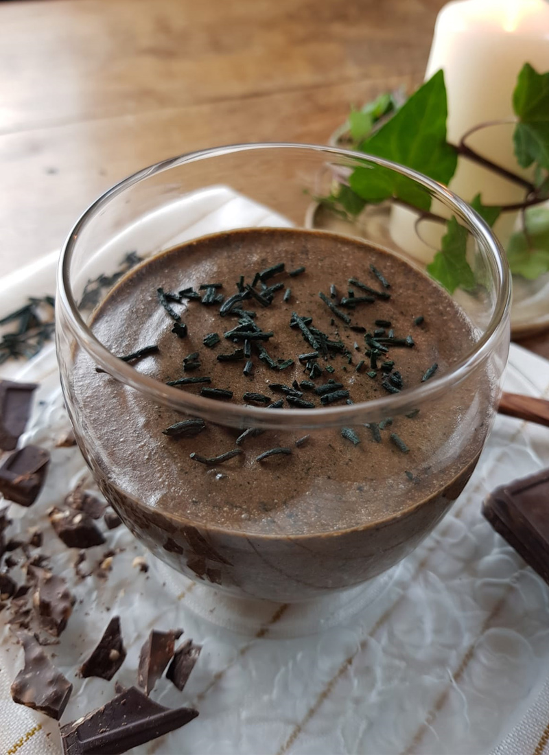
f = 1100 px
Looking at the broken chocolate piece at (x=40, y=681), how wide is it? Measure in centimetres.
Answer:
Best guess: 1.1 centimetres.
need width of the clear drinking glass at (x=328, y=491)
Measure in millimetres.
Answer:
I'd put it at 92 millimetres.
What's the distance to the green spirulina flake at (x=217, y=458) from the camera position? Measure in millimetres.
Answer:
Depth: 211 millimetres.
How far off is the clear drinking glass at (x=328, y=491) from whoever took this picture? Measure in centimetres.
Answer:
The camera is 20.8 centimetres from the clear drinking glass at (x=328, y=491).
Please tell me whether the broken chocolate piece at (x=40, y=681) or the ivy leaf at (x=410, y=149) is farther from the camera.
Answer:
I think the ivy leaf.
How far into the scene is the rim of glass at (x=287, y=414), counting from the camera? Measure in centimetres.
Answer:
Looks like 19.0 centimetres.
